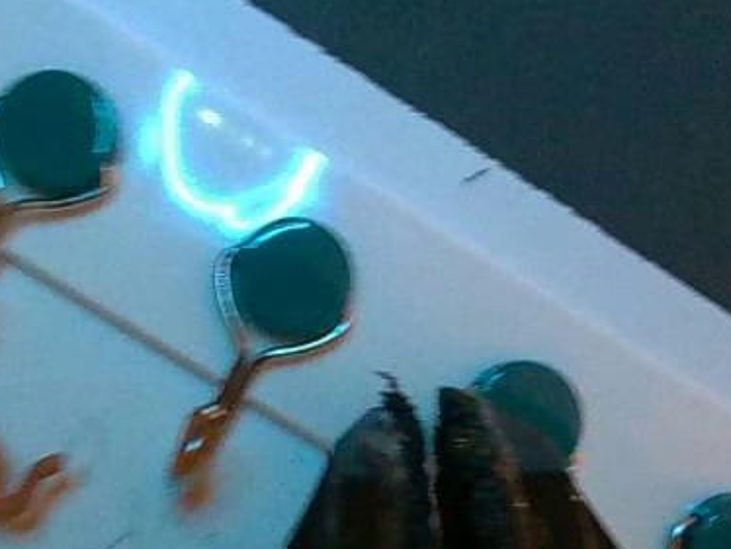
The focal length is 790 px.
Input: What's the depth of point (96,92) in this frame (centimetres)?
Output: 12.0 cm.
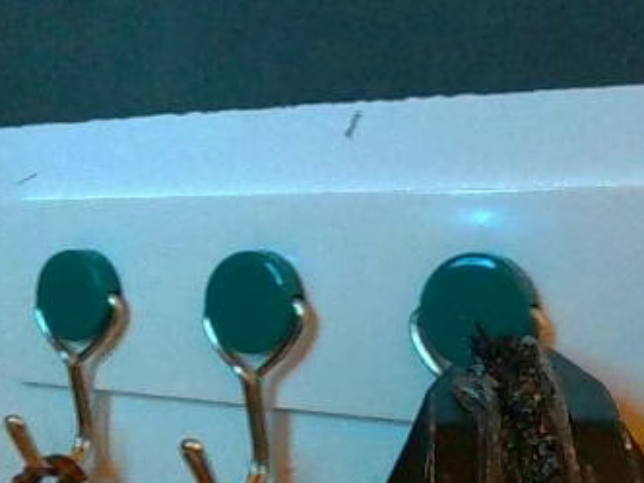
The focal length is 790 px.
Input: What's the depth of point (253,449) in this frame (centimetres)?
Output: 13.9 cm.
